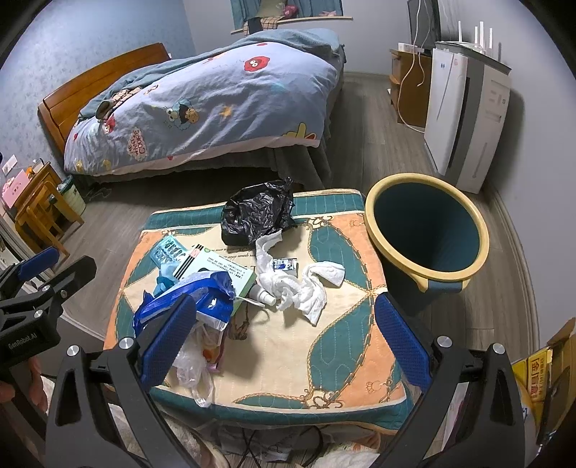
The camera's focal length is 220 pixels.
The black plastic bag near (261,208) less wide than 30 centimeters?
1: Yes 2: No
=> 1
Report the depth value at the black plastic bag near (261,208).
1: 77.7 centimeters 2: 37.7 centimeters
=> 2
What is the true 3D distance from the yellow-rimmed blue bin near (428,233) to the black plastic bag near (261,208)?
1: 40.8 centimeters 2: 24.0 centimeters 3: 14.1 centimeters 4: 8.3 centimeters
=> 1
